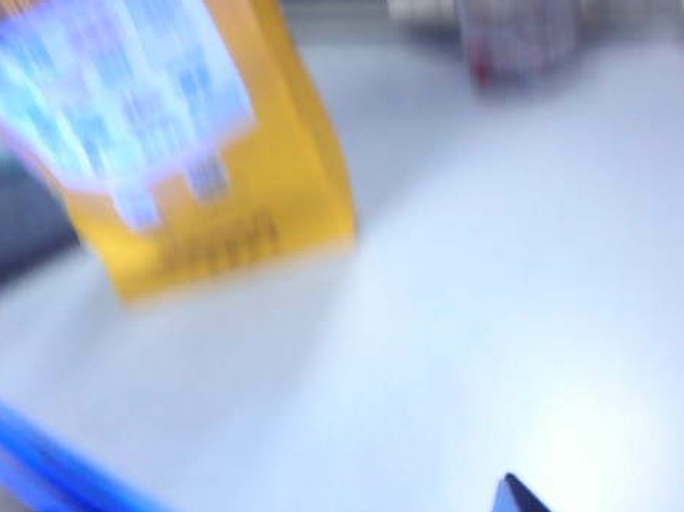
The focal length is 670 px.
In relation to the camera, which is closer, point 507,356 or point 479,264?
point 507,356

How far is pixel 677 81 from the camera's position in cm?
43.0

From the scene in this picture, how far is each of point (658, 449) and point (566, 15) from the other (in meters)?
0.291

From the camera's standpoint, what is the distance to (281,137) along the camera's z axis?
0.335 m

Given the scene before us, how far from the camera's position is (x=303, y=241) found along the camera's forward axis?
39.5cm

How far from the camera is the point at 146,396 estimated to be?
361 mm

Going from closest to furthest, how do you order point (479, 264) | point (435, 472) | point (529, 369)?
point (435, 472)
point (529, 369)
point (479, 264)

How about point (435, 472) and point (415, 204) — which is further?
point (415, 204)

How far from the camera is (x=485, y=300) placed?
1.135 ft

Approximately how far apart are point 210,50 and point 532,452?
218 millimetres

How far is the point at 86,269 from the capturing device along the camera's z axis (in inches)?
18.13

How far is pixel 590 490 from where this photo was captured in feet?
0.872

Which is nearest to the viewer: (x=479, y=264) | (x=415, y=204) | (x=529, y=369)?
(x=529, y=369)

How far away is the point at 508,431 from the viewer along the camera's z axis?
0.956 ft

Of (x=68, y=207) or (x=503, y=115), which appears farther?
(x=503, y=115)

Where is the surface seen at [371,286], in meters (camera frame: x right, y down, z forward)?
(0.016, 0.017, 0.373)

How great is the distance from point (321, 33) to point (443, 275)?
347 mm

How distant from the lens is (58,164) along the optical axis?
32.5 centimetres

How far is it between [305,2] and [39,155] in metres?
0.356

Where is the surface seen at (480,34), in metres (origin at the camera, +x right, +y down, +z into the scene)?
(0.093, -0.149, 0.451)

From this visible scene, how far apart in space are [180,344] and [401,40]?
334 mm

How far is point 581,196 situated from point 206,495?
0.250 meters

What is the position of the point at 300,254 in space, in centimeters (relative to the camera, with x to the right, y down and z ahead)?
(-2.5, -0.1, 40.3)
